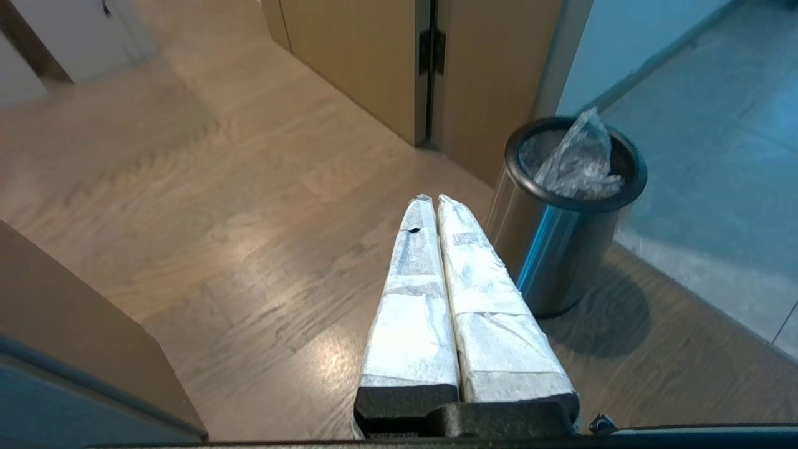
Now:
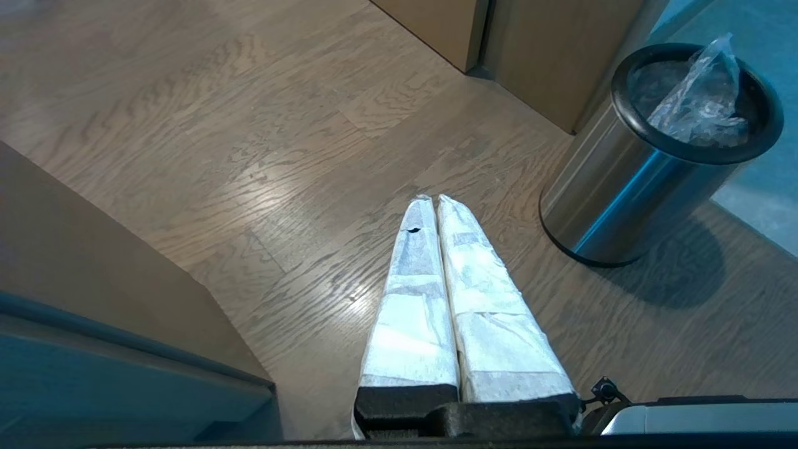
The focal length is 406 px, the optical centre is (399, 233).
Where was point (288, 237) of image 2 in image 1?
[239, 292]
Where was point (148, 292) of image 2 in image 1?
[75, 327]
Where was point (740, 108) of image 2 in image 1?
[615, 166]
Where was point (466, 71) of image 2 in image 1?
[416, 144]
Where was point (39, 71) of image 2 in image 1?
[39, 147]
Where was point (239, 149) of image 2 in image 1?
[205, 213]
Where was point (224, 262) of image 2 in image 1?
[176, 315]
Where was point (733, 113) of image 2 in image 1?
[609, 171]
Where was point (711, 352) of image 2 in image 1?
[639, 400]
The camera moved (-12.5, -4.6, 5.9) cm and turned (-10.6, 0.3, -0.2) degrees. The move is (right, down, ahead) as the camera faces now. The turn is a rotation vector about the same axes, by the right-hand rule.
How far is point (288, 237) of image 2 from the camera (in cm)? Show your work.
Same point in image 1: (239, 292)
Lens distortion: small
Without the rotation = (239, 292) rotated by (10.6, -0.3, 0.2) degrees = (238, 216)
Disparity in x = 238 - 288 = -50 px
Pixels from centre = 238 - 399 = -161 px
Depth = (focal length × move right - pixels from centre × move ahead) / disparity = (406 × (-12.5) - (-161) × 5.9) / (-50) = (-5075 - (-949.9)) / (-50) = -4125.1 / (-50) = 82.5 cm
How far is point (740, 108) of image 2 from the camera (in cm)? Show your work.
Same point in image 1: (615, 166)
Lens distortion: small
Without the rotation = (615, 166) rotated by (10.6, -0.3, 0.2) degrees = (623, 87)
Disparity in x = 623 - 740 = -117 px
Pixels from centre = 623 - 399 = 224 px
Depth = (focal length × move right - pixels from centre × move ahead) / disparity = (406 × (-12.5) - 224 × 5.9) / (-117) = (-5075 - 1321.6) / (-117) = -6396.6 / (-117) = 54.7 cm
